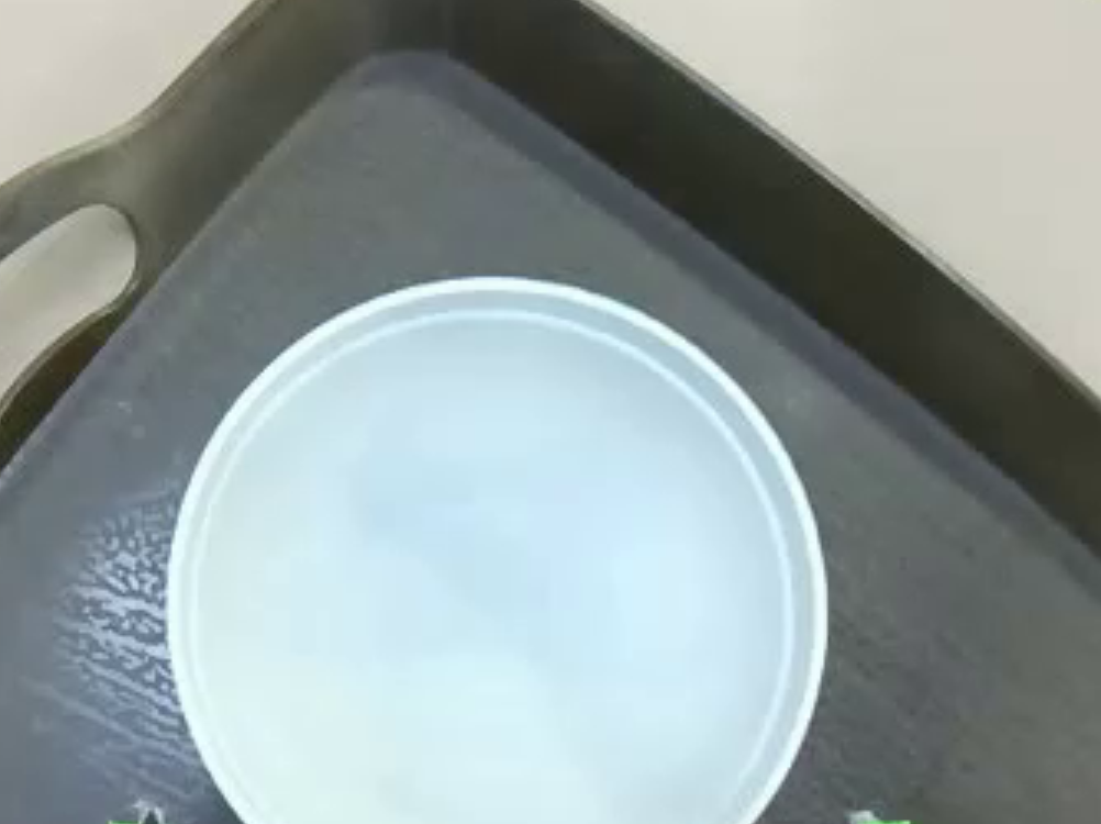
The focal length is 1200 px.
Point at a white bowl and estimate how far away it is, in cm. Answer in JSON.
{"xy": [499, 571], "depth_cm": 24.5}
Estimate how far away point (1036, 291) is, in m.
0.288
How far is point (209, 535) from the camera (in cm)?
19.4
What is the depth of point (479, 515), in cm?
24.6
